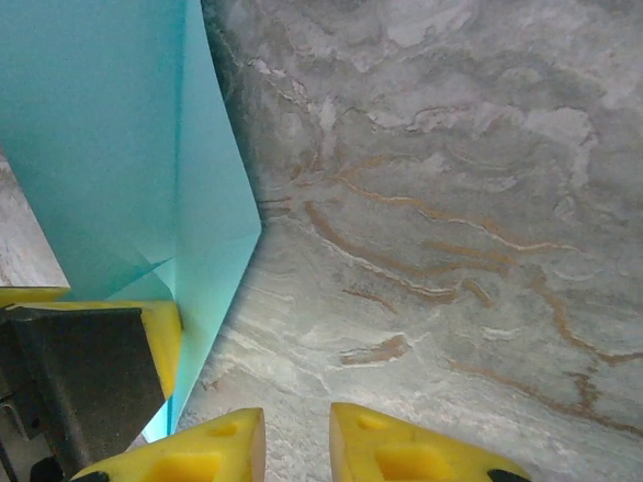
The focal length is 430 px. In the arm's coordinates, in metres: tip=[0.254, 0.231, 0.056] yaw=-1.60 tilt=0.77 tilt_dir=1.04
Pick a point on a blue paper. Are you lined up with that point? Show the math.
Blue paper: at (98, 93)
Going straight down, the gripper lands at: (389, 373)
Gap right in the image ~ -0.094 m
Gap up in the image ~ 0.090 m
Image right, in the arm's axes = (cos(yaw), sin(yaw)) = (cos(-1.60), sin(-1.60)) = (-0.029, -1.000)
Image up, in the arm's axes = (-sin(yaw), cos(yaw)) = (1.000, -0.029)
Move = gap right * image right + gap up * image up = -0.094 * (-0.029, -1.000) + 0.090 * (1.000, -0.029) = (0.093, 0.091) m
New position = tip + move = (0.254, 0.231) + (0.093, 0.091) = (0.347, 0.322) m
Distance to move = sqrt(0.093**2 + 0.091**2) = 0.130 m
Lined up (within 0.02 m)? 0.130 >= 0.02, so no
